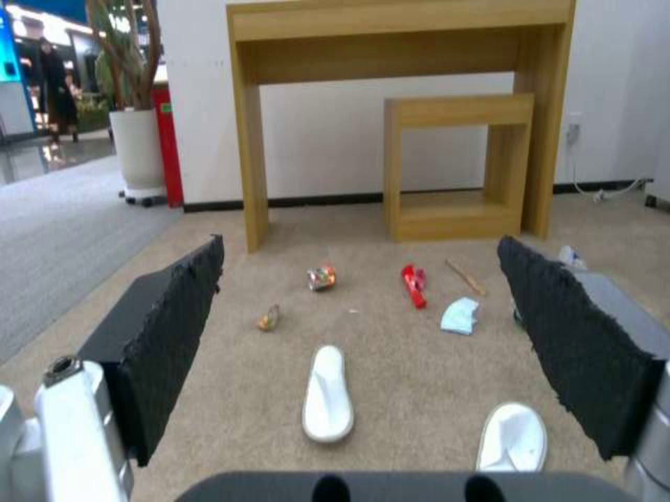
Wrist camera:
Depth comparison between the spot at (338,454) and the spot at (184,116): which is farther? The spot at (184,116).
Does the camera see the spot at (163,134) from a shorter distance than the spot at (313,242)? No.
How far does the spot at (366,142) sit from the spot at (338,454), in cm? 161 cm.
